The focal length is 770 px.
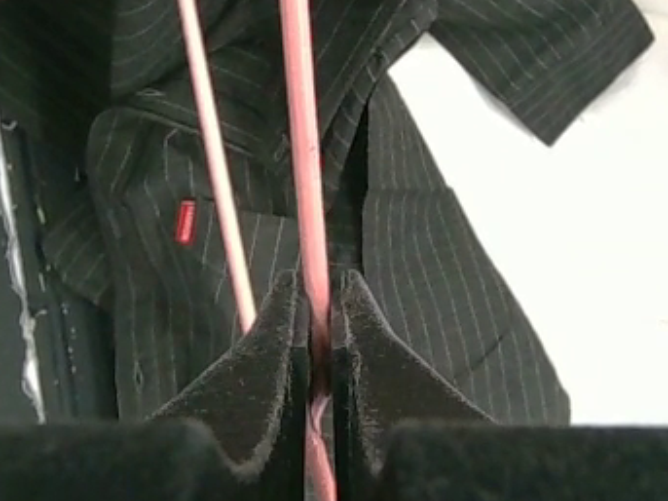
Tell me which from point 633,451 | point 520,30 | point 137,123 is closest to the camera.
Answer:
point 633,451

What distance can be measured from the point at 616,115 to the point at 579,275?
0.124m

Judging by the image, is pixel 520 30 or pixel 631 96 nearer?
pixel 520 30

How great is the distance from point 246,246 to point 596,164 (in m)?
0.297

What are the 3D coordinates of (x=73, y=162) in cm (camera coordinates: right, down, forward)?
(-15.9, -5.4, 46.2)

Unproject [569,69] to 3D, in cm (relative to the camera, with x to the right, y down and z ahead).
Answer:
(16.3, -12.5, 52.2)

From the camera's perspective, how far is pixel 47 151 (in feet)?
1.511

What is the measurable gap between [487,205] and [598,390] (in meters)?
0.161

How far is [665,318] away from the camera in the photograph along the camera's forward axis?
22.54 inches

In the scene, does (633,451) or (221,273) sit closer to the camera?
(633,451)

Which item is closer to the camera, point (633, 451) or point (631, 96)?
point (633, 451)

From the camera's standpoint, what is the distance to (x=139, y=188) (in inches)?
15.82

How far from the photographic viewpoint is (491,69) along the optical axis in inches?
20.82

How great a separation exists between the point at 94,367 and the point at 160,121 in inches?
6.76

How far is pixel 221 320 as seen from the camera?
0.425 metres

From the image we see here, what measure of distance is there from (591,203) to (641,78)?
0.350 ft

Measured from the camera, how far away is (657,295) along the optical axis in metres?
0.570

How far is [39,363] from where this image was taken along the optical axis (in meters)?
0.459

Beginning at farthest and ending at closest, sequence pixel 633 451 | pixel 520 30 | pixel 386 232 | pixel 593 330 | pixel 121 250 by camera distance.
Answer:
pixel 593 330 > pixel 520 30 > pixel 386 232 > pixel 121 250 > pixel 633 451

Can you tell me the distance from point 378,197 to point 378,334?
36.5 cm

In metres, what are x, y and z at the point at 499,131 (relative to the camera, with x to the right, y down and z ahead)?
(0.119, -0.086, 0.548)

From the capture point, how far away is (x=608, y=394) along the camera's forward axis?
57.0cm

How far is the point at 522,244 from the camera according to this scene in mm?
552
